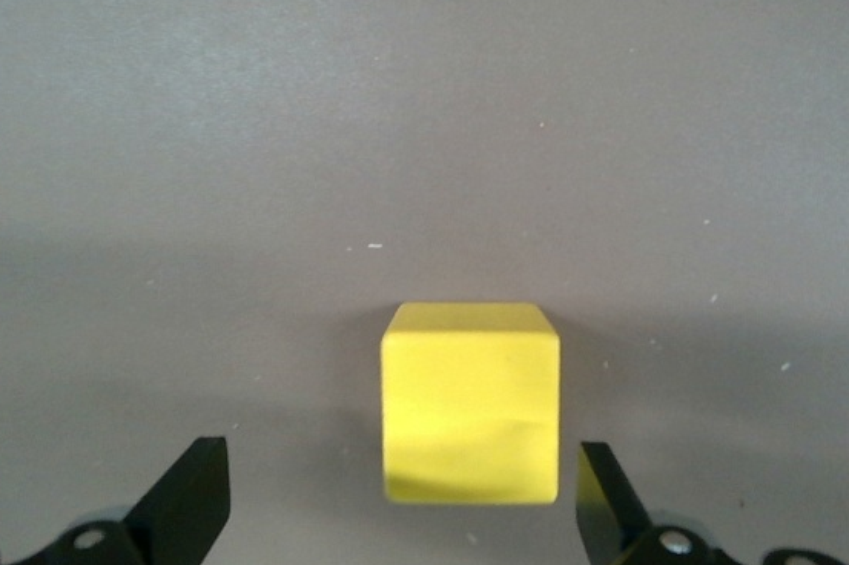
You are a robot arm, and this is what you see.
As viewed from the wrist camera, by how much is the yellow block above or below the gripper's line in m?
0.024 metres up

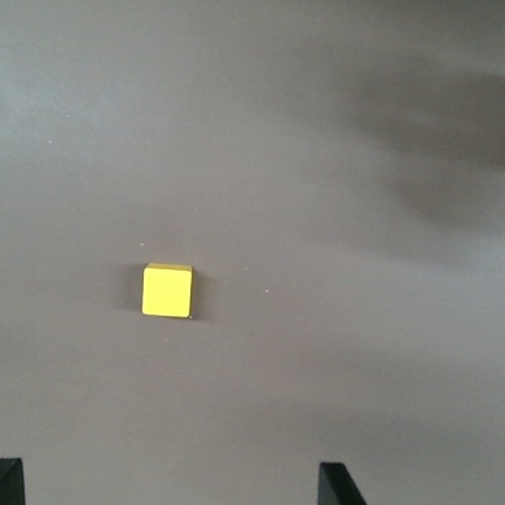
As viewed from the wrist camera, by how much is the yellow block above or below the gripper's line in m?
0.027 metres up

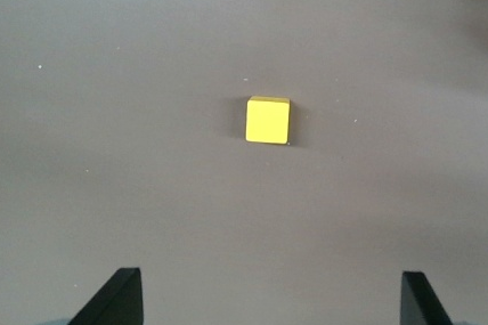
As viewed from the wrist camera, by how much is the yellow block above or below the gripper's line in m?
0.027 metres up

